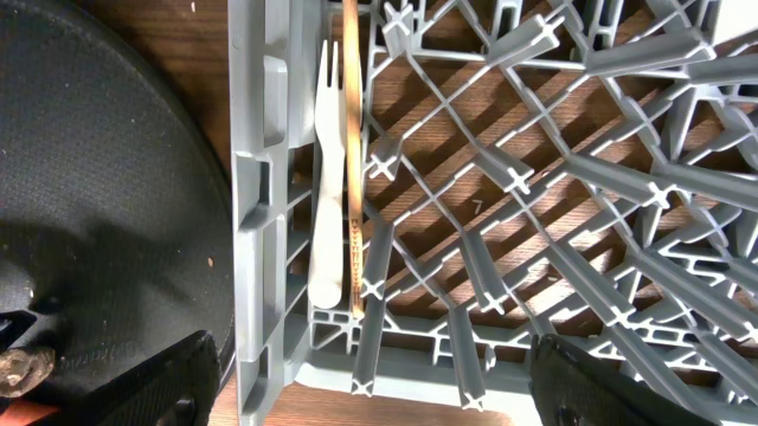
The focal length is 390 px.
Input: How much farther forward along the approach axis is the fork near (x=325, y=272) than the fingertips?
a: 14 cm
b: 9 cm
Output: a: 14 cm
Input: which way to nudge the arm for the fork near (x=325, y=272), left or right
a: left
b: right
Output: a: left
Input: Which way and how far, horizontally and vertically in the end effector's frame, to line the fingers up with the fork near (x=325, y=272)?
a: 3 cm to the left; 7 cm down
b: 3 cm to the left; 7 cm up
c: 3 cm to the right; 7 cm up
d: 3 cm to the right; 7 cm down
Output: a: 3 cm to the left; 7 cm down
